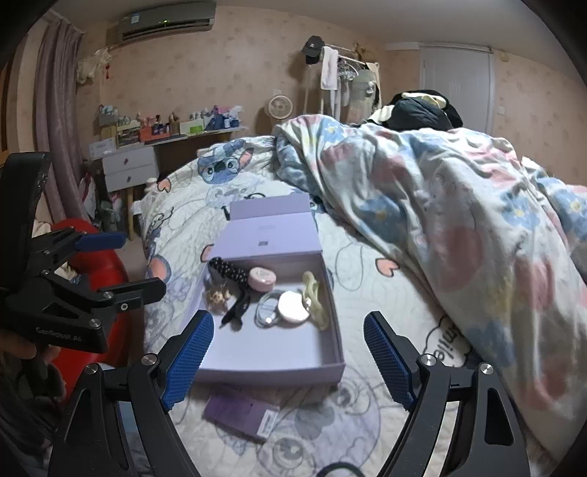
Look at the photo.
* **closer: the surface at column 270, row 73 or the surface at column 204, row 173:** the surface at column 204, row 173
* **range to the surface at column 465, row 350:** 270 mm
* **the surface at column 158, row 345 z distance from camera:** 302 mm
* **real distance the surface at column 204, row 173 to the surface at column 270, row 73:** 1559 mm
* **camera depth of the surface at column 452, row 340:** 294 mm
